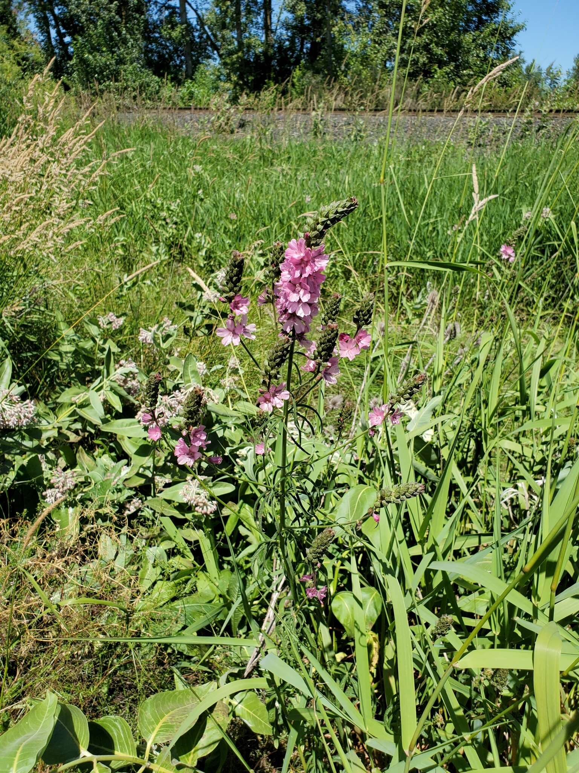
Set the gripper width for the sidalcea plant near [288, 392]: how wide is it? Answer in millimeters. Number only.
289

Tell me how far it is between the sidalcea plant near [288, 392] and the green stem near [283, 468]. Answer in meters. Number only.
0.082

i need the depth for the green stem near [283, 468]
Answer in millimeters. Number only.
755

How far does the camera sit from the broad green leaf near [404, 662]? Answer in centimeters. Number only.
68.6

